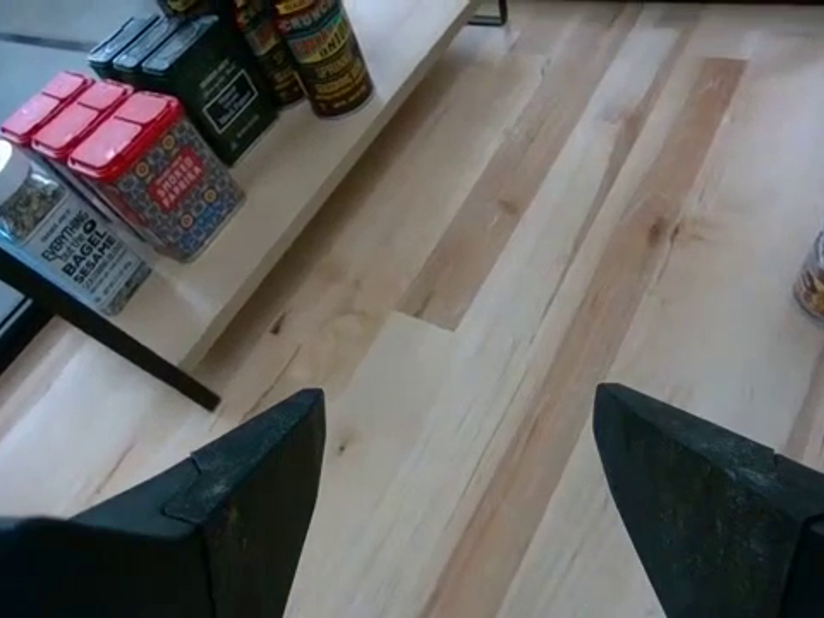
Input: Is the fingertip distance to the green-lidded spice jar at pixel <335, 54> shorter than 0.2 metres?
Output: No
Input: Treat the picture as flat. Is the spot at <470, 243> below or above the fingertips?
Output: Above
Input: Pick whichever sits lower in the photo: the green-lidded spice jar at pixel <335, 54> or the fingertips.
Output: The fingertips
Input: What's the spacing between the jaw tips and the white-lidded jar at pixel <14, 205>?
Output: 0.290 metres
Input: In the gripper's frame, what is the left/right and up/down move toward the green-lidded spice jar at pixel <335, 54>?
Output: Left 0.055 metres, up 0.092 metres
